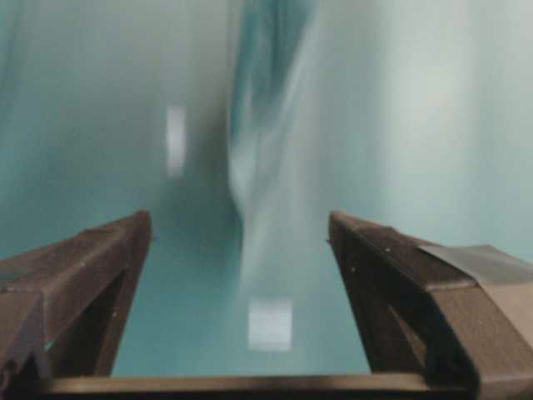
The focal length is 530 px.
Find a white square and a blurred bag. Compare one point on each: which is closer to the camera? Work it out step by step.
White square: at (271, 326), depth ≈ 22.2 cm
Blurred bag: at (266, 125), depth ≈ 26.3 cm
Depths: 22.2 < 26.3
Closer: white square
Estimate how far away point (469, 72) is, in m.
0.277
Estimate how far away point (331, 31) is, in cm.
28.7
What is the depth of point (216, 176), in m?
0.251
